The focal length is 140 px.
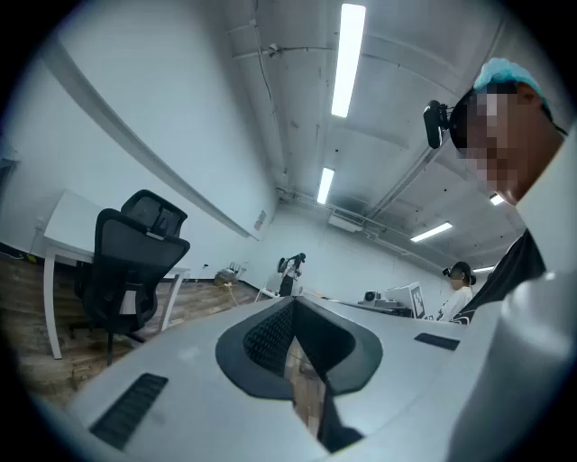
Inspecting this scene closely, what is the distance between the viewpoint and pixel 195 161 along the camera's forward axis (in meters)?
1.347

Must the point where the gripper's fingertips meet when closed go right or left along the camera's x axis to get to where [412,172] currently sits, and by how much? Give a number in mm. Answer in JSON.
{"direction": "right", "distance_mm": 2030}

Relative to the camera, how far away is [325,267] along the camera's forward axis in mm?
3679

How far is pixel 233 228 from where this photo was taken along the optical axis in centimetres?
276.9

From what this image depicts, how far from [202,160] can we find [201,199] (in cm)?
57.5

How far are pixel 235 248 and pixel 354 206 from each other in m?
3.234

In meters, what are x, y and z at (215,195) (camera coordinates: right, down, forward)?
(-1.123, -0.530, 1.884)

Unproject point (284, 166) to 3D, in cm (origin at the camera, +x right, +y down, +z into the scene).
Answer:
(-11.7, -132.3, 266.9)

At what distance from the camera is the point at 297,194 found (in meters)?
3.651

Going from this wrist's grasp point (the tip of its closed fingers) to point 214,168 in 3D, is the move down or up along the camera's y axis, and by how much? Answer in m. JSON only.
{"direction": "up", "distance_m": 0.915}

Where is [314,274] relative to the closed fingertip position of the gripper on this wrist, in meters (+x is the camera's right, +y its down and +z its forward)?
(0.659, 1.182, 3.535)

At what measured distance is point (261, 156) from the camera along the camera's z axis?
2499 mm

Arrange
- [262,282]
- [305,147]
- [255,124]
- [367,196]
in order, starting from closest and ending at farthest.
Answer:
[255,124] < [305,147] < [367,196] < [262,282]

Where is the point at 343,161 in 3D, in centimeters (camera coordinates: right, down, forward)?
(102.9, -132.6, 234.7)

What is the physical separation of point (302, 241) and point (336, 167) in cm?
222.0

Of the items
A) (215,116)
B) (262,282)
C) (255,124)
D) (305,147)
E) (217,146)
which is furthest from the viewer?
(262,282)

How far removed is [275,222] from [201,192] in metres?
2.708

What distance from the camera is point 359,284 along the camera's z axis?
3.447m

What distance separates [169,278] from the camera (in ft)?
5.399

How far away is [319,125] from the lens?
177.4 centimetres

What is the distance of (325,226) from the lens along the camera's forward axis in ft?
13.251

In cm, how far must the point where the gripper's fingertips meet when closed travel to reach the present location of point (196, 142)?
191.9

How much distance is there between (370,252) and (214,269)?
414.7 centimetres

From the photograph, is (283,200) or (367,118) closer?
(367,118)

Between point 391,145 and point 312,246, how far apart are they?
119.69 inches

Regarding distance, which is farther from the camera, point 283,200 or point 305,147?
point 283,200
